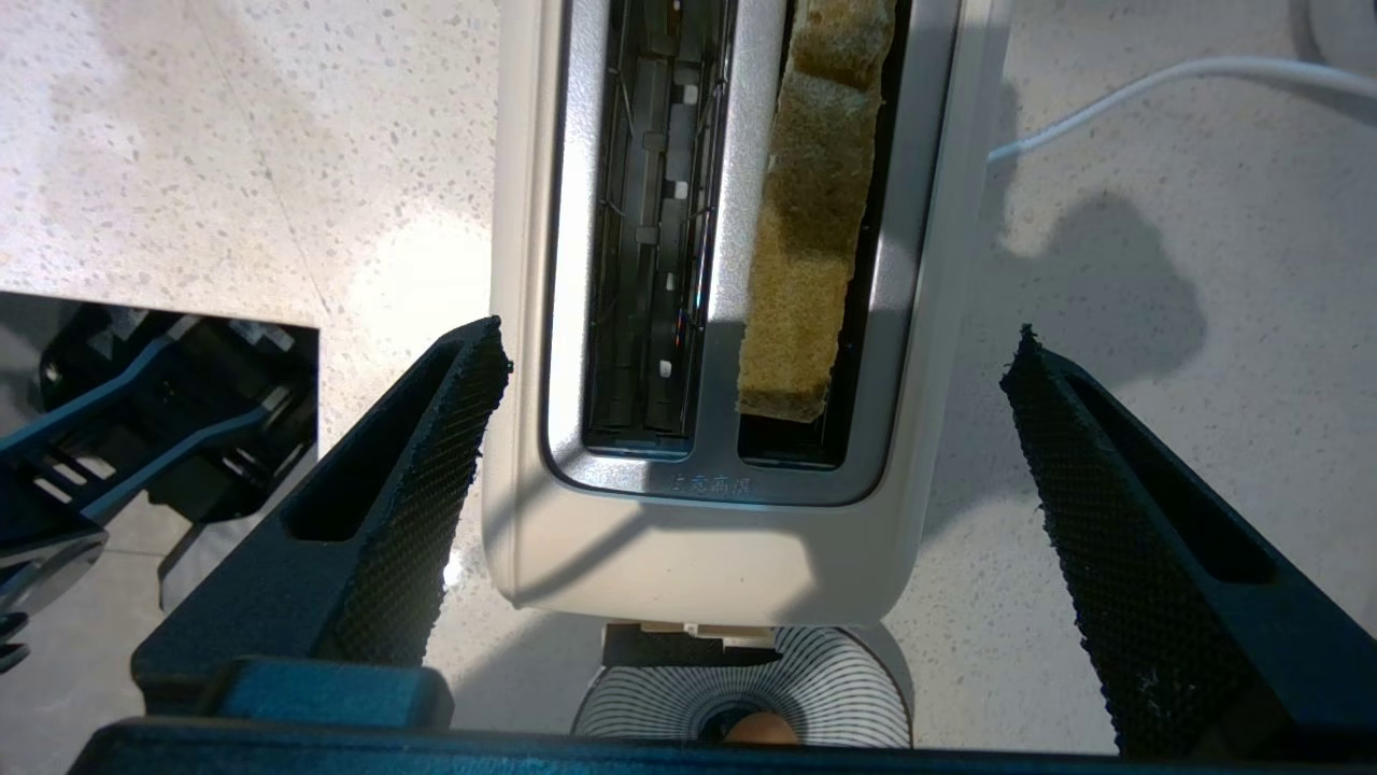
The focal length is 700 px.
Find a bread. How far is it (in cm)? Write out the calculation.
Pixel: (820, 202)
Opposite edges: (763, 198), (863, 214)
Size in pixels = sqrt((863 - 763)^2 + (214 - 198)^2) = 101 px
True size ≈ 2.0 cm
Distance = focal length * true size / size in pixels = 700 * 2.0 / 101 = 13.9 cm
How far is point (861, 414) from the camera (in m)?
0.17
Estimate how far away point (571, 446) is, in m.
0.17
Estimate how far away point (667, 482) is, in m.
0.17
